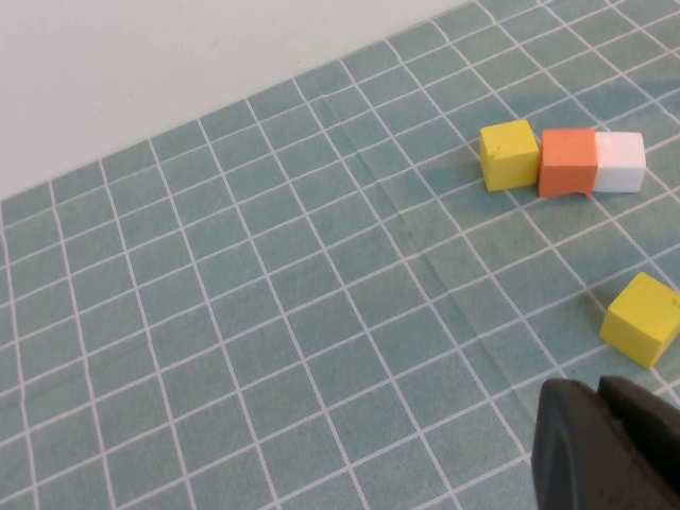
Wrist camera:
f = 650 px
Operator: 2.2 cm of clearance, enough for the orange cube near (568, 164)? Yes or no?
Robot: no
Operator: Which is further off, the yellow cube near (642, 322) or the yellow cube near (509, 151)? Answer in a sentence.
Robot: The farther one is the yellow cube near (509, 151).
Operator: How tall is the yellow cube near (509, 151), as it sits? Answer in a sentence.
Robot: I'd say 4.4 cm.
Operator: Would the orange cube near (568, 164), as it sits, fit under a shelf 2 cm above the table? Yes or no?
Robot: no
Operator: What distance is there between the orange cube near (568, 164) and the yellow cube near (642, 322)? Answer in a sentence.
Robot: It's about 13.7 cm.
